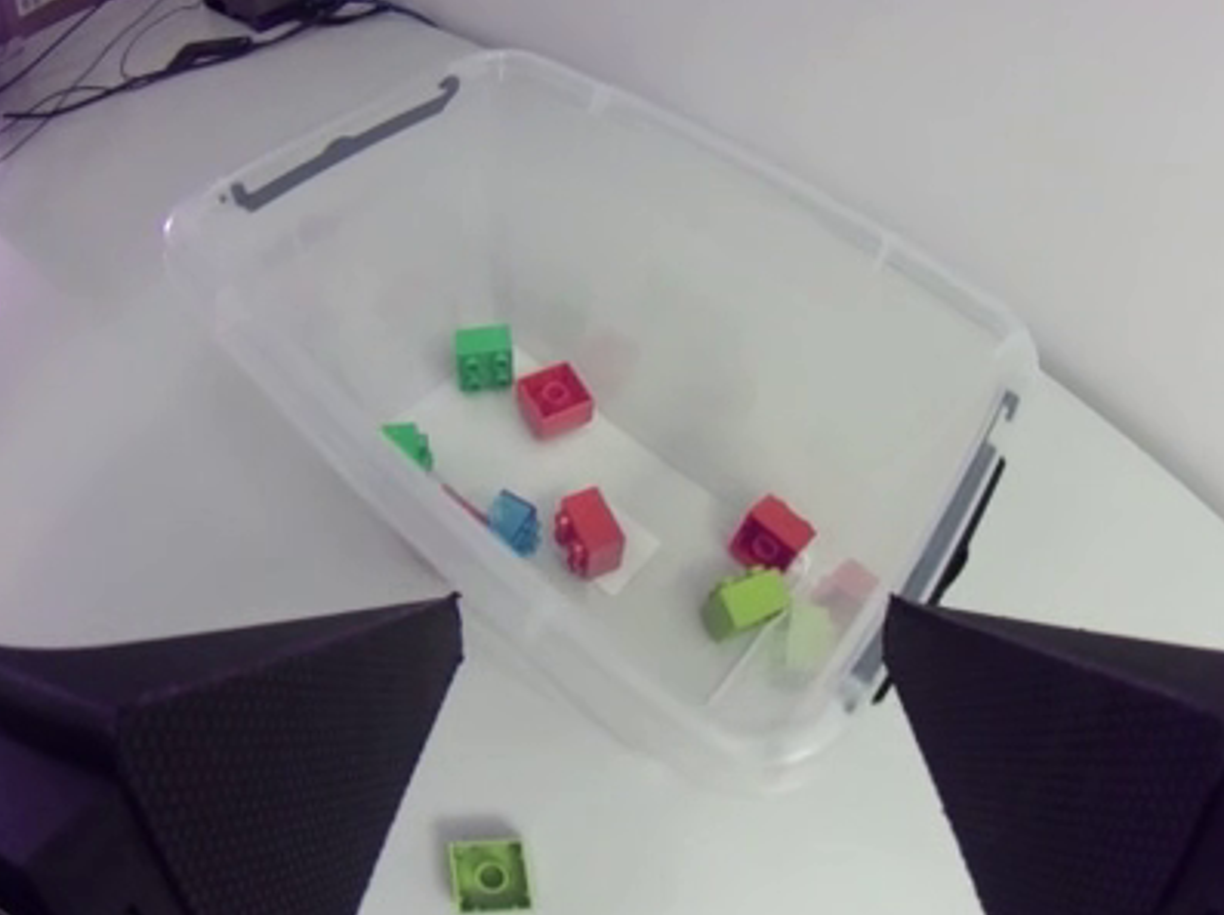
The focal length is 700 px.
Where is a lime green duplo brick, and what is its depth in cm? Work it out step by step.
Position in the image: (753, 596)
Edge pixels: (705, 616), (785, 586)
Size in the image = √((785 - 705)² + (616 - 586)²) = 85 px
Actual size ≈ 3.9 cm
Depth = focal length × actual size / size in the image = 700 × 3.9 / 85 = 32.1 cm
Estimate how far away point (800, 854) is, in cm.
27.3
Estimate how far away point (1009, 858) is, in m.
0.064
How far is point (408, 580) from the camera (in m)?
0.322
